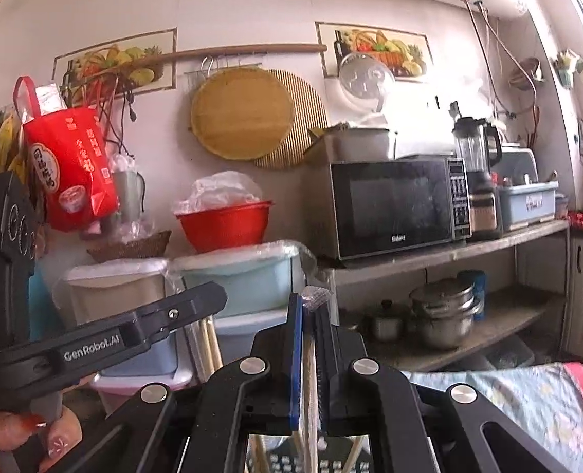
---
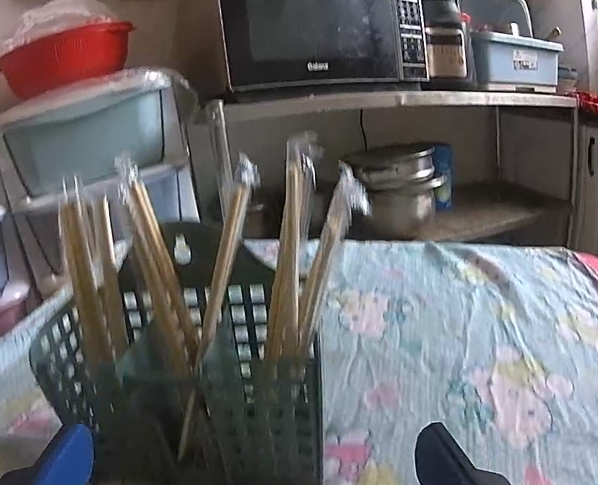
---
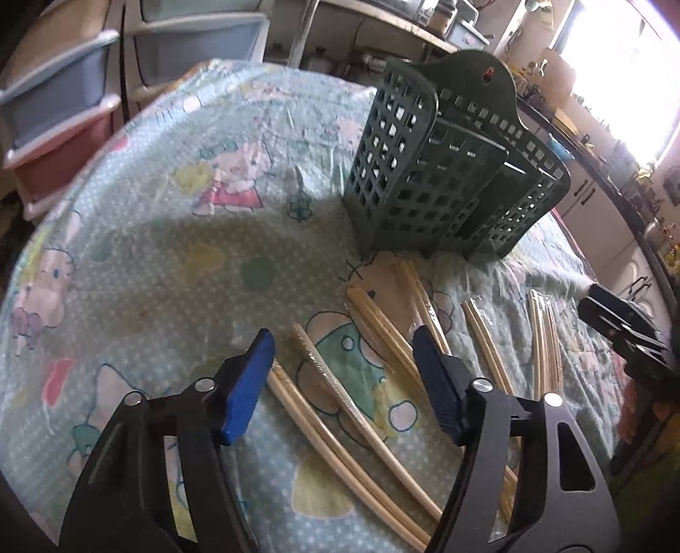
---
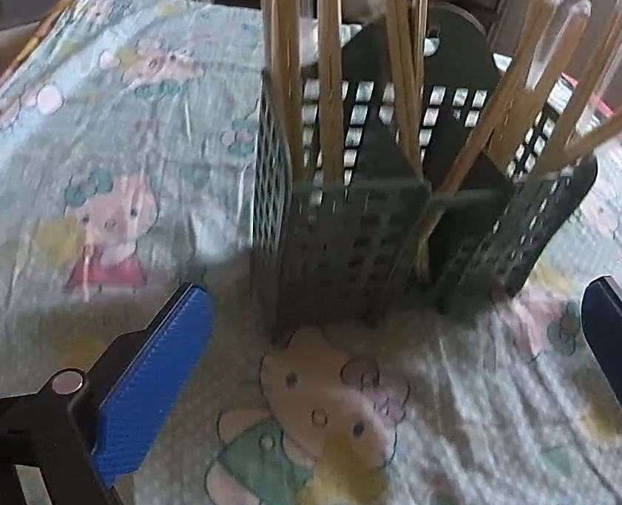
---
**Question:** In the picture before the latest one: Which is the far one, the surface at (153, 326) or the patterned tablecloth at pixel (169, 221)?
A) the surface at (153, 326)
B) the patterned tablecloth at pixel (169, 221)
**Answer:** B)

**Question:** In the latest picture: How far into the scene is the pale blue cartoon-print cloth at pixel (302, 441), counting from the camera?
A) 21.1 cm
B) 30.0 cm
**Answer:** A)

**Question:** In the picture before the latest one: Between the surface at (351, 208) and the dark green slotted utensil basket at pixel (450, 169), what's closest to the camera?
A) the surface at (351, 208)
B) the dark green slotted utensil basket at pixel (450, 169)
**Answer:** B)

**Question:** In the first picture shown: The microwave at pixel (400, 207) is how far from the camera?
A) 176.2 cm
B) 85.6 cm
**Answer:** B)

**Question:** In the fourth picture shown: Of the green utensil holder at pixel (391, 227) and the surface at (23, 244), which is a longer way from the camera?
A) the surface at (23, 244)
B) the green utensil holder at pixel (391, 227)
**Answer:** A)

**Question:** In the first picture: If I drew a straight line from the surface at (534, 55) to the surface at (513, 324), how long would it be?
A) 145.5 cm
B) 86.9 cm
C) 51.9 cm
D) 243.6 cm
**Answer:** A)

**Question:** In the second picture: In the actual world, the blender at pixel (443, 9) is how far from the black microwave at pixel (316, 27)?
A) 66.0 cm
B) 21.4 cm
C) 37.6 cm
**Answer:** C)

